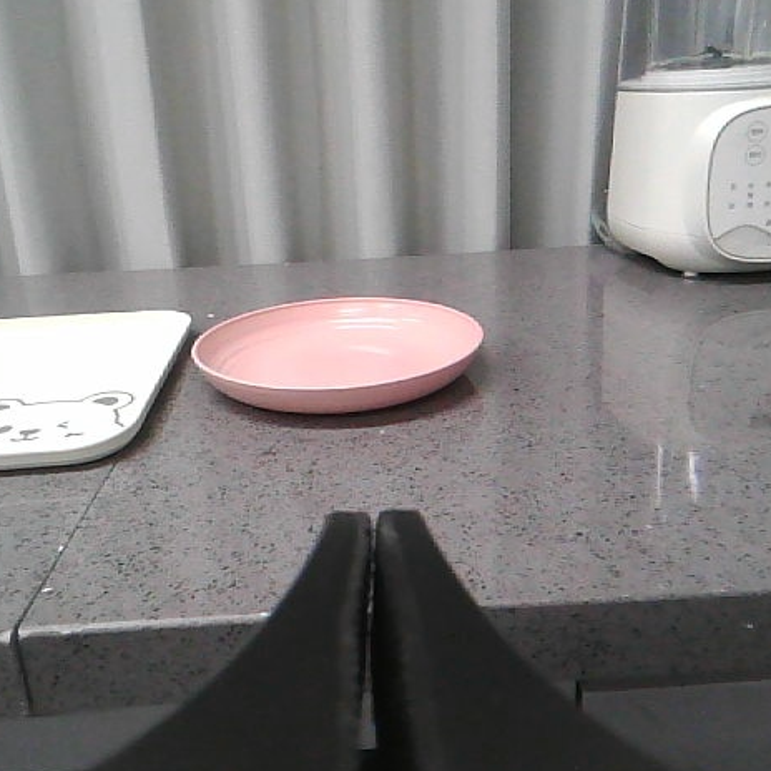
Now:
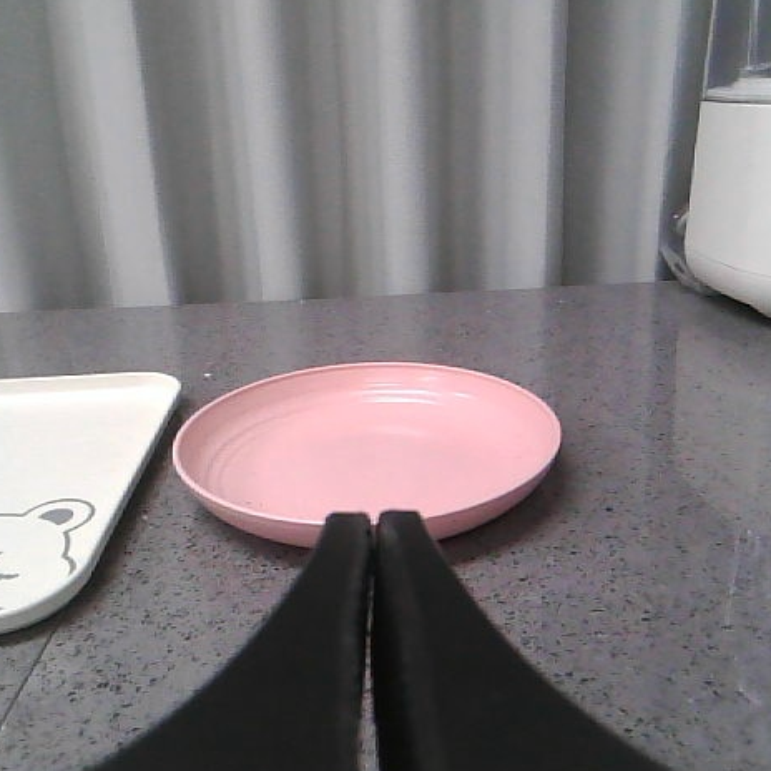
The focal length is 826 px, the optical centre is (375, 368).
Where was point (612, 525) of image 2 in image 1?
[516, 398]
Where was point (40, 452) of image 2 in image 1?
[85, 364]
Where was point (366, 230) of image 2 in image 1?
[341, 203]
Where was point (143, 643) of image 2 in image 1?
[180, 467]
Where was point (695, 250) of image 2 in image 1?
[613, 214]
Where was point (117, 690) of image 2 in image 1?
[166, 489]
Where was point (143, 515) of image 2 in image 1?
[171, 401]
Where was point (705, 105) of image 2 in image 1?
[619, 95]
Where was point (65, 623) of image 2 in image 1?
[123, 458]
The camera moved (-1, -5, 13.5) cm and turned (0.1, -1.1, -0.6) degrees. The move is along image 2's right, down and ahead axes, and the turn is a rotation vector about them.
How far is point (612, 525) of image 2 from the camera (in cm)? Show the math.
In image 1: (516, 398)
Lens distortion: small
Corrected for the turn = (516, 398) rotated by (-0.1, 1.1, 0.6) degrees = (532, 401)
Shift in y = 401 - 525 = -124 px
Pixels from centre = 401 - 368 = 33 px
Depth = (focal length * move down - pixels from centre * move ahead) / shift = (826 * (-5) - 33 * 13.5) / (-124) = (-4130 - 445.5) / (-124) = -4575.5 / (-124) = 36.9 cm
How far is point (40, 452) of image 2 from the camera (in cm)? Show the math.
In image 1: (85, 364)
Lens distortion: small
Corrected for the turn = (85, 364) rotated by (-0.1, 1.1, 0.6) degrees = (103, 363)
Shift in y = 363 - 452 = -89 px
Pixels from centre = 363 - 368 = -5 px
Depth = (focal length * move down - pixels from centre * move ahead) / shift = (826 * (-5) - (-5) * 13.5) / (-89) = (-4130 - (-67.5)) / (-89) = -4062.5 / (-89) = 45.6 cm
